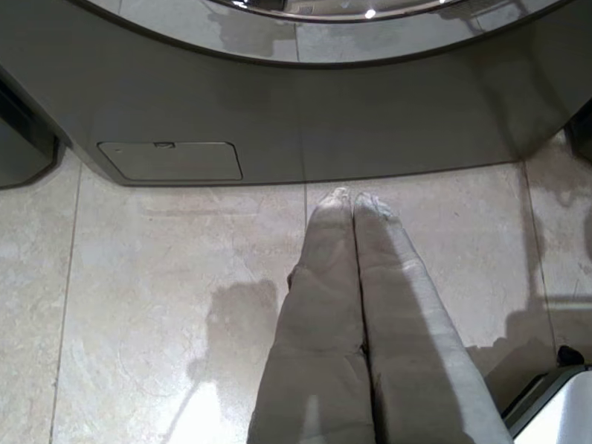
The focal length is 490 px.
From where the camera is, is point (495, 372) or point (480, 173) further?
point (480, 173)

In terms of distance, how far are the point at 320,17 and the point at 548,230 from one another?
0.503 m

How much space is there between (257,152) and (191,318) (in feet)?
0.810

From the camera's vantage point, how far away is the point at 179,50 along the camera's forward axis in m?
0.420

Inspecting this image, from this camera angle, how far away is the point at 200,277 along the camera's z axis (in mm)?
687

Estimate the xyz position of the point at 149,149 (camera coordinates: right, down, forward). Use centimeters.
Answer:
(-17.7, -8.8, 59.8)

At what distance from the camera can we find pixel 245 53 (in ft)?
1.384

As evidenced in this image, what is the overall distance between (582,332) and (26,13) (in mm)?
729

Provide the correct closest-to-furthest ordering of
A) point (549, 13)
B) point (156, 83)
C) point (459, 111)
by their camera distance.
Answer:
point (549, 13), point (156, 83), point (459, 111)

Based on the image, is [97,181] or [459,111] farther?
[97,181]

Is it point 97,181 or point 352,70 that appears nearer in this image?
point 352,70

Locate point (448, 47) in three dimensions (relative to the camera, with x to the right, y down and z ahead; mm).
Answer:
(134, -154, 432)

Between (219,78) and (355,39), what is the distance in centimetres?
13.3

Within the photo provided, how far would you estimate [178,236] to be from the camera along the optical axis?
0.705 metres

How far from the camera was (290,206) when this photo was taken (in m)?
0.720

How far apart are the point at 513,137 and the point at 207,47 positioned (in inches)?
16.78

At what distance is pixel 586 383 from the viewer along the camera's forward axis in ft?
1.279

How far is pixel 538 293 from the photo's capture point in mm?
673

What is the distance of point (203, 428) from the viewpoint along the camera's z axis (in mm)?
625

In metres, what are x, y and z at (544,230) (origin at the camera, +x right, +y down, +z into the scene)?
(0.363, 0.012, 0.701)

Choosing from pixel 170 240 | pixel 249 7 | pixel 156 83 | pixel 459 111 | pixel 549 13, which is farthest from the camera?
pixel 170 240

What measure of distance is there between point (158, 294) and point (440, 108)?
44.1 cm

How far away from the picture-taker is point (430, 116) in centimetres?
55.8
